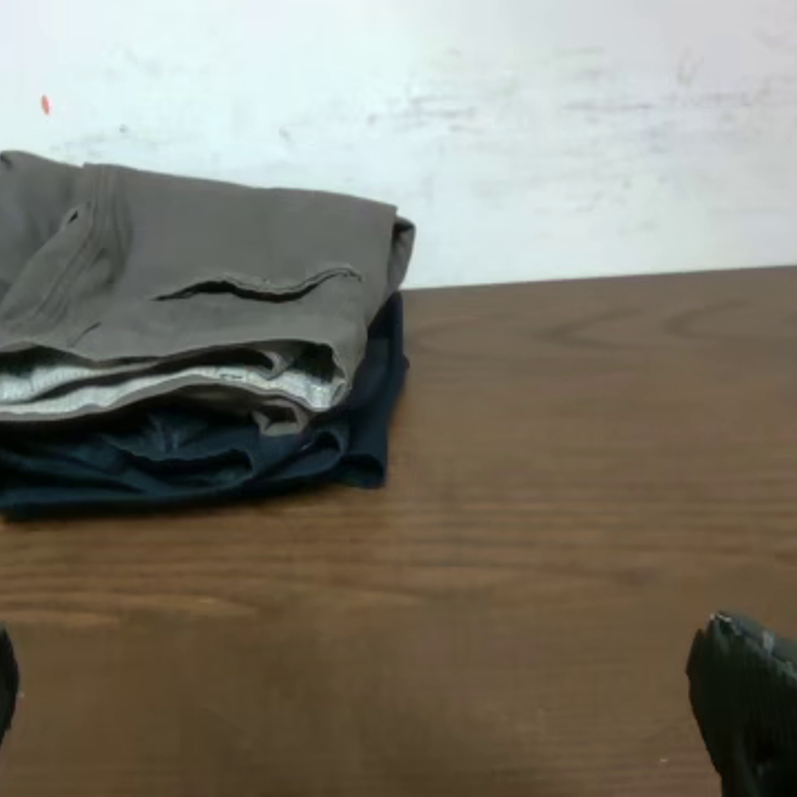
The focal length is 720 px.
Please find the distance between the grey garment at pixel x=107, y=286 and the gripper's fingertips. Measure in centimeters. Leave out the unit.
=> 36.9
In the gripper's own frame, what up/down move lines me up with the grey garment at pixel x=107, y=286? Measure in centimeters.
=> down: 5.3
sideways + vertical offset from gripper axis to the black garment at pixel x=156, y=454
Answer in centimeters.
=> left: 9.7 and down: 10.5
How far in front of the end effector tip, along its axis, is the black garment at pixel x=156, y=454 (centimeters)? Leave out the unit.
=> 23.0
